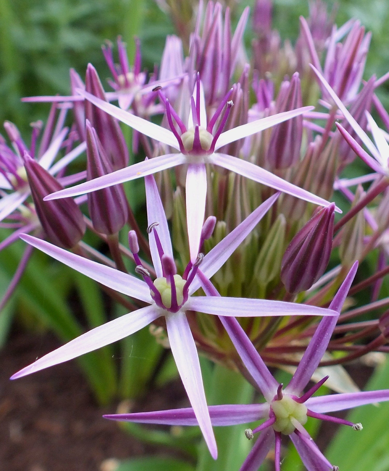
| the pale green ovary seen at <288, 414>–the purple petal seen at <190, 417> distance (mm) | 11 |
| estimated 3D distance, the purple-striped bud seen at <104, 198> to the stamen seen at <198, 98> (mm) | 18 |
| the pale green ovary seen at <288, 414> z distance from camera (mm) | 70 |
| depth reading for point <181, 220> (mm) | 93 |
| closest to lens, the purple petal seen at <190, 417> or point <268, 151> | purple petal seen at <190, 417> |
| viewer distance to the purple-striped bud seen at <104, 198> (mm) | 80 |
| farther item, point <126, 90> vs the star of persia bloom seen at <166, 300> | point <126, 90> |
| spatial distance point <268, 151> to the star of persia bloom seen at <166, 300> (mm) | 31 |
